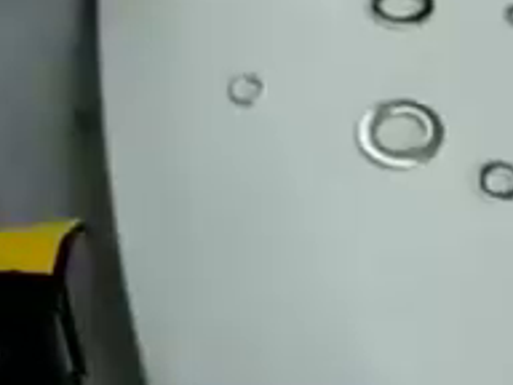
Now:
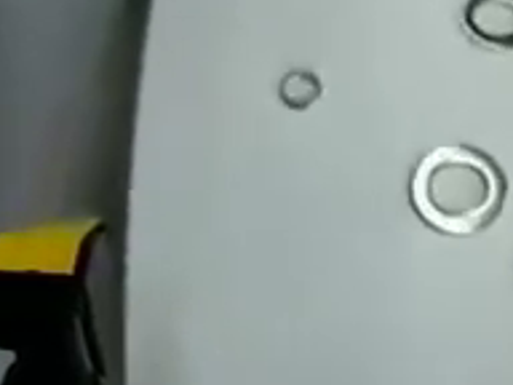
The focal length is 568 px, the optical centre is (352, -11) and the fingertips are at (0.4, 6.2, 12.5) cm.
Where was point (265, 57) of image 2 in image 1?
[211, 71]
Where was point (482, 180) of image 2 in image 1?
[419, 122]
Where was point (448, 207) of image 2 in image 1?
[393, 148]
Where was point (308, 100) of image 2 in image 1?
[253, 96]
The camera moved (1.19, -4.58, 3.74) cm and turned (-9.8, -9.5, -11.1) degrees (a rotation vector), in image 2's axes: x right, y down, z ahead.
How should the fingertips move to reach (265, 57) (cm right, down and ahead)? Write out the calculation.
Match in image 1: (211, 71)
Lens distortion: small
Corrected for the turn = (211, 71) rotated by (9.8, 9.5, 11.1) degrees = (305, -46)
Parallax in y = -46 - 57 = -103 px
Pixels from centre = -46 - (-11) = -35 px
Depth = (focal length * move down - pixels from centre * move ahead) / parallax = (568 * (-4.58) - (-35) * 3.74) / (-103) = (-2601.44 - (-130.9)) / (-103) = -2470.54 / (-103) = 24.0 cm
Right of the camera = (x - centre x) * depth / focal length = (265 - 352) * 24.0 / 568 = -3.7 cm
Down from the camera = (y - centre y) * depth / focal length = (57 - (-11)) * 24.0 / 568 = 2.9 cm
From the fingertips = (right, down, depth) - fingertips = (-3.7, 2.9, 24.0) - (0.4, 6.2, 12.5) = (-4.1, -3.3, 11.5) cm
Between the fingers? no
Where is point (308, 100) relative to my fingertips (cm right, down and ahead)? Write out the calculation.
Match in image 1: (253, 96)
Lens distortion: small
Corrected for the turn = (253, 96) rotated by (9.8, 9.5, 11.1) degrees = (340, -14)
Parallax in y = -14 - 100 = -114 px
Pixels from centre = -14 - (-11) = -3 px
Depth = (focal length * move down - pixels from centre * move ahead) / parallax = (568 * (-4.58) - (-3) * 3.74) / (-114) = (-2601.44 - (-11.22)) / (-114) = -2590.22 / (-114) = 22.7 cm
Right of the camera = (x - centre x) * depth / focal length = (308 - 352) * 22.7 / 568 = -1.8 cm
Down from the camera = (y - centre y) * depth / focal length = (100 - (-11)) * 22.7 / 568 = 4.4 cm
From the fingertips = (right, down, depth) - fingertips = (-1.8, 4.4, 22.7) - (0.4, 6.2, 12.5) = (-2.2, -1.8, 10.2) cm
Between the fingers? no
